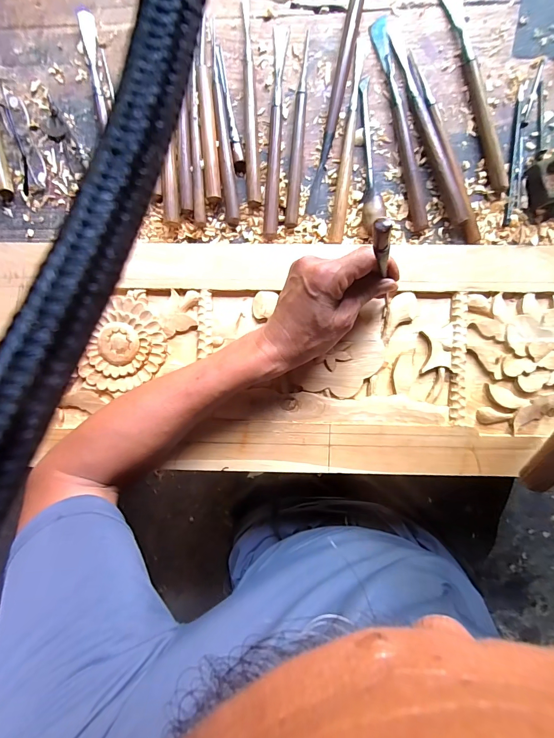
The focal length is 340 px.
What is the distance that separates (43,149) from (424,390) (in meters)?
0.56

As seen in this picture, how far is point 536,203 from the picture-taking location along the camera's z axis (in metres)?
0.42

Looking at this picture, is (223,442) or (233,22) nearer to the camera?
(223,442)

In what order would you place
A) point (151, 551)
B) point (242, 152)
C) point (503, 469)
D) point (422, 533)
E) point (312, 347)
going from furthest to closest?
point (151, 551), point (422, 533), point (242, 152), point (503, 469), point (312, 347)

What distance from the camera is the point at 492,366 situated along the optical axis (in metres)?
0.38

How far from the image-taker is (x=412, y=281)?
374mm

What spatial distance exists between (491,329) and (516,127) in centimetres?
26.1

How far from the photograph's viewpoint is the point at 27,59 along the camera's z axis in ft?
1.44

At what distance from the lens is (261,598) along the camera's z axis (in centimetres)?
29.3

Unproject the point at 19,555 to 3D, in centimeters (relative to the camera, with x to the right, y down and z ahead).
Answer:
(-19.5, 14.1, 25.9)

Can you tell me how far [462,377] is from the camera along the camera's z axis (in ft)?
1.25

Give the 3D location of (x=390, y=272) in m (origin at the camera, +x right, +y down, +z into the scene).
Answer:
(0.106, -0.090, 0.318)

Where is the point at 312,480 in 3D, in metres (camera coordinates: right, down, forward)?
(0.057, 0.180, 0.551)

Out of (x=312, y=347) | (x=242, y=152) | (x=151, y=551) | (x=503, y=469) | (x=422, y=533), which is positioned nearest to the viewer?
(x=312, y=347)

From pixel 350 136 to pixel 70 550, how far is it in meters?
0.51

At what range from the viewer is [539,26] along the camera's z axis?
0.41 m

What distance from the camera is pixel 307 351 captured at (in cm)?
31.8

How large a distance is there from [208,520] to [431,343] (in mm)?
768

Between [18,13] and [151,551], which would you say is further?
[151,551]

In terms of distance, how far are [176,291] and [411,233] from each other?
299mm

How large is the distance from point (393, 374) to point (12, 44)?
2.069 feet

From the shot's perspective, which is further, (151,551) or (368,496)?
(151,551)

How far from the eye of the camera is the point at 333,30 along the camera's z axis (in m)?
0.42
